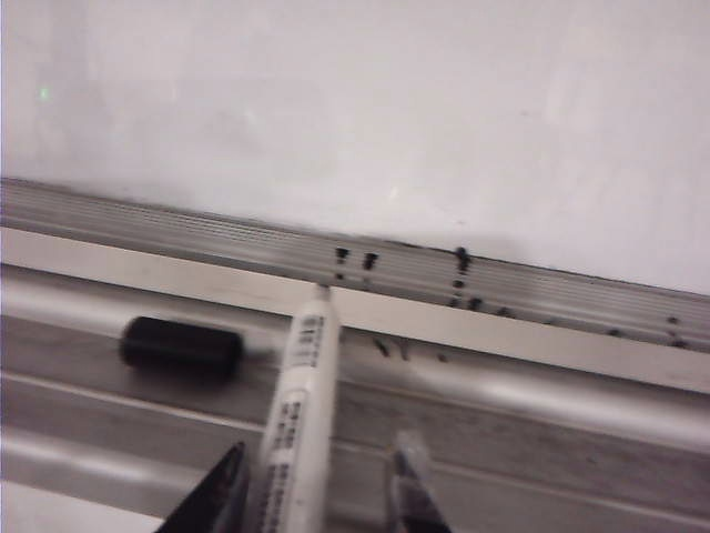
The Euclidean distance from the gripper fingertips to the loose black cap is 7.1 cm.
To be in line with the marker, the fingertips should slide 0.4 cm to the left.
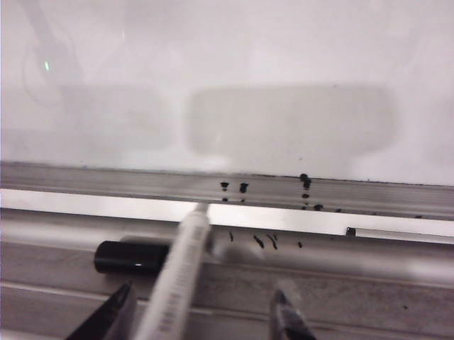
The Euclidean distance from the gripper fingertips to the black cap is 6.7 cm.
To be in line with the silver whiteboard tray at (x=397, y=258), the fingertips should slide 8.2 cm to the right.
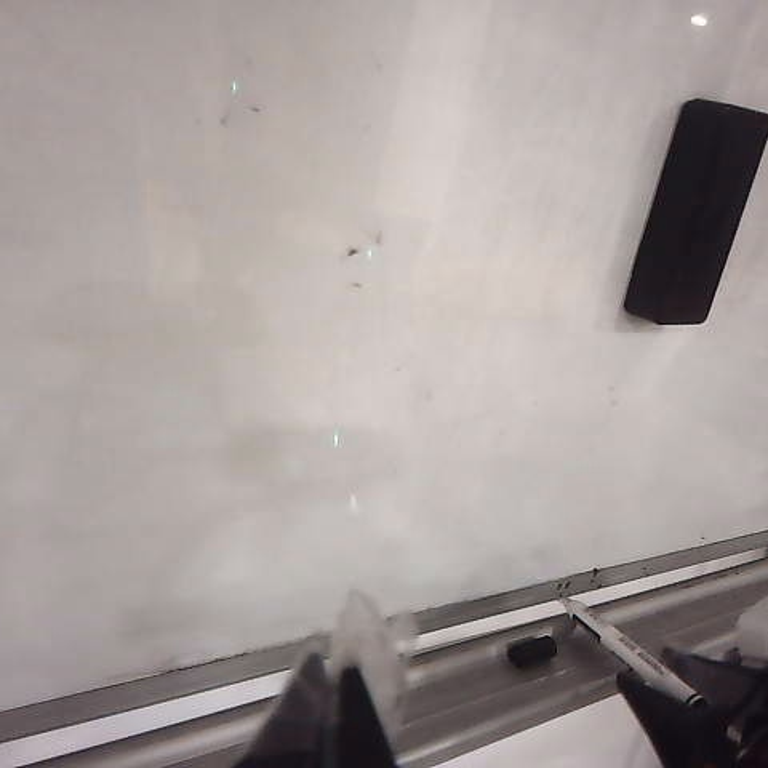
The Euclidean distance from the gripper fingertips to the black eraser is 38.8 cm.
